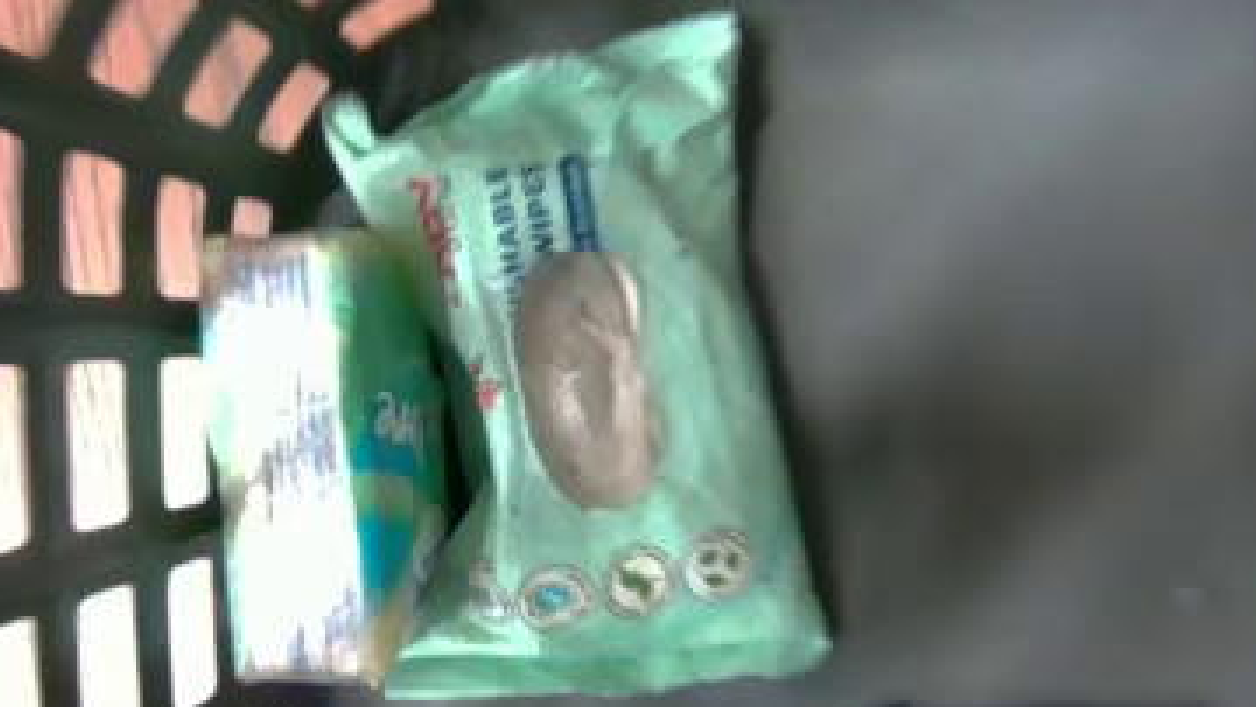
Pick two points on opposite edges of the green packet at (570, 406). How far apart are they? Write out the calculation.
True span ~ 11.7 cm
Edge pixels: (520, 65), (612, 691)
Span in pixels = sqrt((612 - 520)**2 + (691 - 65)**2) = 633 px
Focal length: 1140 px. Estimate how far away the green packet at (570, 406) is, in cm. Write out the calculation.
Distance from the camera = focal length * true span / span in pixels = 1140 * 11.7 / 633 = 21.1 cm
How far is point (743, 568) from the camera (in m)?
0.210
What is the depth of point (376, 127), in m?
0.217
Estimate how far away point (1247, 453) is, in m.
0.217
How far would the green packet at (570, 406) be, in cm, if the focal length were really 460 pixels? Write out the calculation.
Distance from the camera = focal length * true span / span in pixels = 460 * 11.7 / 633 = 8.5 cm
